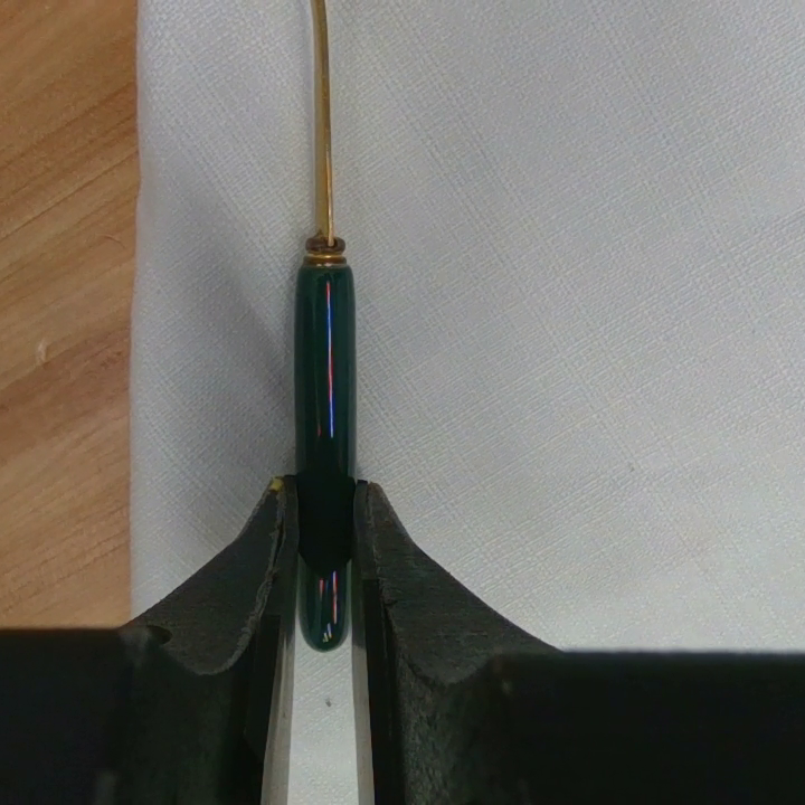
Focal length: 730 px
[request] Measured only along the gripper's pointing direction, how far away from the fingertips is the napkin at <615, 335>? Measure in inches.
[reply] The remaining forward travel before the fingers are even with the napkin at <615, 335> is 1.1 inches.
